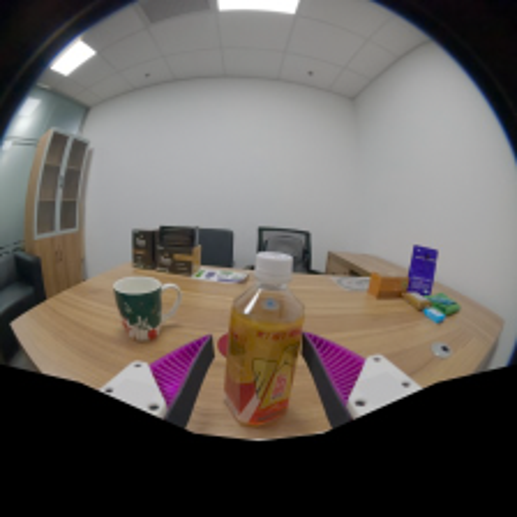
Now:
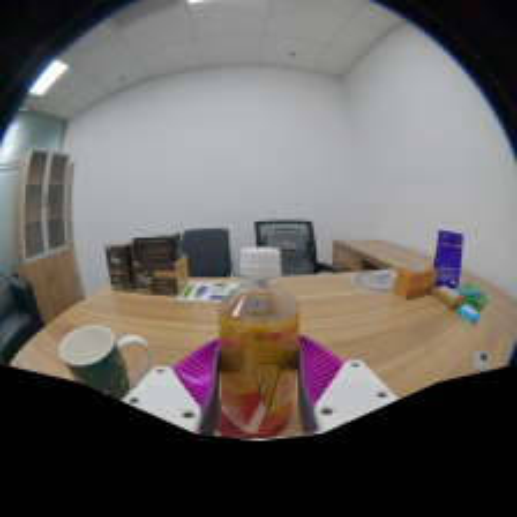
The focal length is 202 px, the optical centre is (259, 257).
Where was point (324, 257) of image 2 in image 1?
[317, 265]
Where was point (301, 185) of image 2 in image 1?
[304, 198]
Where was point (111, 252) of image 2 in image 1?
[138, 235]
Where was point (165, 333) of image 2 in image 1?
[183, 298]
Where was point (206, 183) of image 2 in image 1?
[218, 187]
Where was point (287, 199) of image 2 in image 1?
[289, 209]
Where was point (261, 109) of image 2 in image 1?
[275, 123]
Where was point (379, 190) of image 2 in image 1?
[376, 209]
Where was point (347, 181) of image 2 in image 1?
[347, 198]
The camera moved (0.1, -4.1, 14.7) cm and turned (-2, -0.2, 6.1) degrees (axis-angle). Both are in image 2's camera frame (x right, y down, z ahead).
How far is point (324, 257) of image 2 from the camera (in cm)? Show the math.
Match in image 1: (317, 265)
Lens distortion: small
With the camera's turn undone = (317, 265) rotated by (2, 0.2, -6.1) degrees = (318, 252)
Parallax in x = 318 - 324 = -6 px, too small to triangulate
Depth ≈ 177.6 cm
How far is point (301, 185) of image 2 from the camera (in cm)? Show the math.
Match in image 1: (304, 198)
Lens distortion: small
With the camera's turn undone = (304, 198) rotated by (2, 0.2, -6.1) degrees = (298, 186)
Parallax in x = 298 - 301 = -3 px, too small to triangulate
Depth ≈ 163.1 cm
